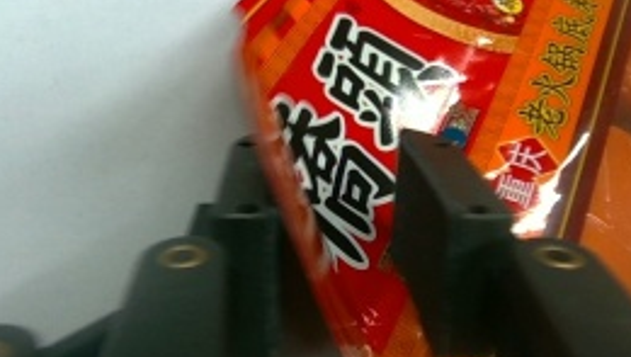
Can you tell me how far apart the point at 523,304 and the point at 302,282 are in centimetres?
4.3

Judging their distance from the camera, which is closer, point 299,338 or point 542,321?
point 542,321

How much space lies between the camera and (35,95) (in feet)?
0.343

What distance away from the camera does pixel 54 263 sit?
0.093 metres

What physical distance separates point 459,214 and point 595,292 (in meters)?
0.020

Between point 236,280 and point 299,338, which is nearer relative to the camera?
point 236,280

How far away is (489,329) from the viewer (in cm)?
7.9

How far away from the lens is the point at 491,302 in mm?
78

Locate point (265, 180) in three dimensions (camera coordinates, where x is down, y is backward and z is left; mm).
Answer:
(0, -89, 8)

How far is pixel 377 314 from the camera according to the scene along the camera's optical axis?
9.5cm

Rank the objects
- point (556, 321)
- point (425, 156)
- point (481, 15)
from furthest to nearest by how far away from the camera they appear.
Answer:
point (481, 15)
point (425, 156)
point (556, 321)

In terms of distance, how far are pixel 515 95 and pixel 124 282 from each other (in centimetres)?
9.9

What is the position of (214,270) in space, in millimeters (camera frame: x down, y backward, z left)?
(12, -69, 13)

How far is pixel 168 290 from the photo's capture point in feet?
0.213

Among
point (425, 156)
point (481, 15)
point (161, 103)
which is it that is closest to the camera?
point (425, 156)

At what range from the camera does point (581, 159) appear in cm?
12.2

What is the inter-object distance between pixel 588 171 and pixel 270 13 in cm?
8.2

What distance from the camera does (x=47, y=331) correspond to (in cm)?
8.8

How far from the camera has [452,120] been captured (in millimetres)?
125

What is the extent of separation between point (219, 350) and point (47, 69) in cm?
7.9

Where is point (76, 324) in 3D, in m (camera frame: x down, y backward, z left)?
(0.025, -0.089, 0.041)

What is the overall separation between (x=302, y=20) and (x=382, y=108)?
0.095ft
